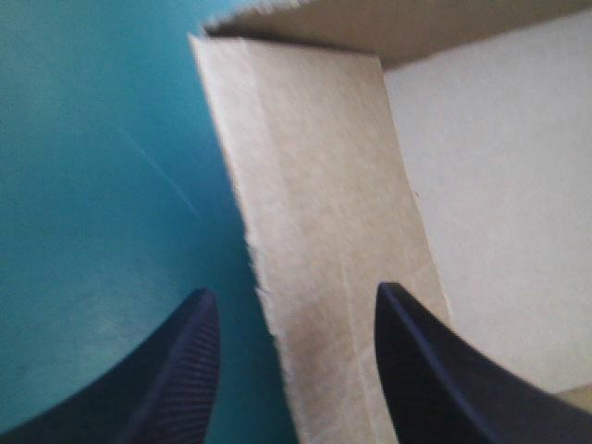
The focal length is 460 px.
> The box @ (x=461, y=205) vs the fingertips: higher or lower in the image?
Higher.
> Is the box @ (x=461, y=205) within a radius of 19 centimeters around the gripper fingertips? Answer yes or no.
Yes.
